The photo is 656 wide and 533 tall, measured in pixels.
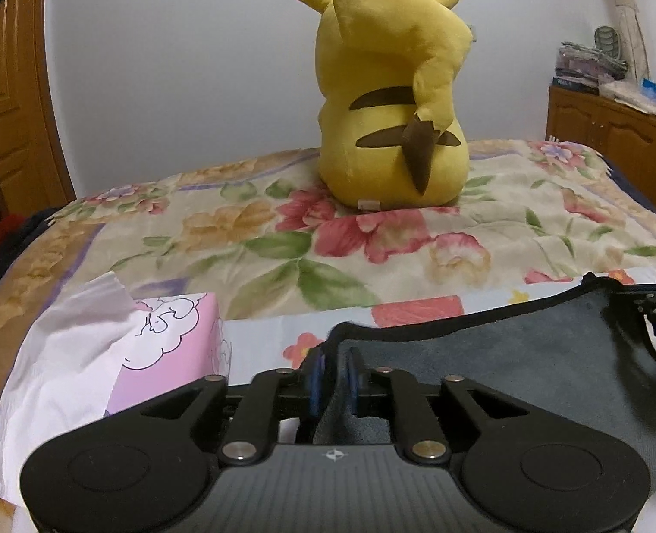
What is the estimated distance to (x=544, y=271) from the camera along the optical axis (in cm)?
31.1

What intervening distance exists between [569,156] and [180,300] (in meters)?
0.95

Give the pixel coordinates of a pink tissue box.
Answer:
(170,349)

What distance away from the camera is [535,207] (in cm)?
44.1

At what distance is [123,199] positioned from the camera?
0.54 metres

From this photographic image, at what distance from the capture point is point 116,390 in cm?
11.9

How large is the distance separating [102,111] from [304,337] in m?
1.55

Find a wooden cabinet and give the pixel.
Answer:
(614, 125)

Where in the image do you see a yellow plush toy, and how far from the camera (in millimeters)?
(394, 112), 379 millimeters

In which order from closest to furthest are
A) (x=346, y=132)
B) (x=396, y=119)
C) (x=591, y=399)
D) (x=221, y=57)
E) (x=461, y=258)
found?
(x=591, y=399) < (x=461, y=258) < (x=396, y=119) < (x=346, y=132) < (x=221, y=57)

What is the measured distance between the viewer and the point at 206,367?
0.15 metres

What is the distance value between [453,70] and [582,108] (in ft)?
4.66

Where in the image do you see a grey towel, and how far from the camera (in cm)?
(506, 354), 19.0 cm

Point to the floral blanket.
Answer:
(247, 242)

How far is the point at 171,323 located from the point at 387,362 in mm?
132

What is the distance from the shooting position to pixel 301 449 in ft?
0.19

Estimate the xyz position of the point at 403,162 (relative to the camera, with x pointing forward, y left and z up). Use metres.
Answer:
(0.385, -0.095, 0.133)

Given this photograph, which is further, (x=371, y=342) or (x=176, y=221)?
(x=176, y=221)

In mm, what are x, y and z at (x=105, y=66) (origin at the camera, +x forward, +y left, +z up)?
(967, 1003, 913)

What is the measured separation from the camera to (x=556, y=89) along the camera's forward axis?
1.19 m

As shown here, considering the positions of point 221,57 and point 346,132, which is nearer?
point 346,132

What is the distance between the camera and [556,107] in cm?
124.6
